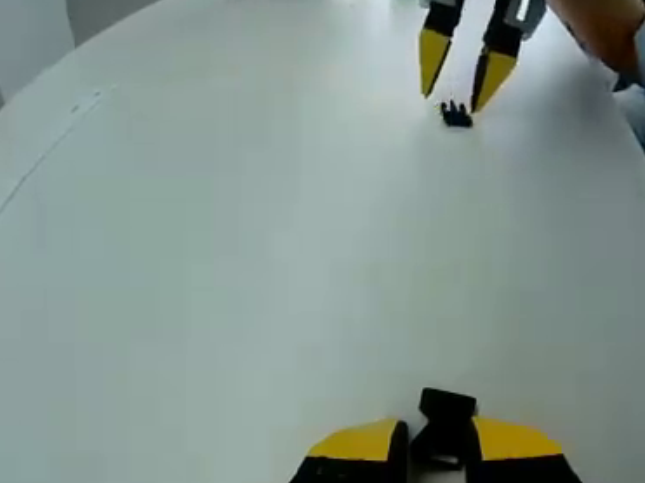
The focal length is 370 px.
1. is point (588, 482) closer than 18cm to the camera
yes
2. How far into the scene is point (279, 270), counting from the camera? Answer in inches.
6.8
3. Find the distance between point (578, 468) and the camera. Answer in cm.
9.2
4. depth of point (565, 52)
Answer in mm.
342
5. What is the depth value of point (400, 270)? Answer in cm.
16.3
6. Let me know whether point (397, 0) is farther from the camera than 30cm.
yes
